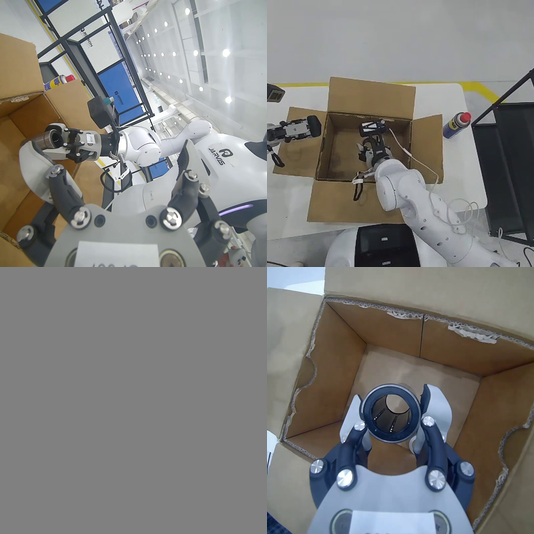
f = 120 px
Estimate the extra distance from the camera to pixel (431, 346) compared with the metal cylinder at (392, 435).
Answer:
101 mm
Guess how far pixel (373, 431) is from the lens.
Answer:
94 mm
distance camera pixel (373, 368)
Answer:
290 mm
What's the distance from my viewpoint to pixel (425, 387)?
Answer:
101 mm
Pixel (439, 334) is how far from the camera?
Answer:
156 mm
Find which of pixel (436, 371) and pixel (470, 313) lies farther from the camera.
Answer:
pixel (436, 371)
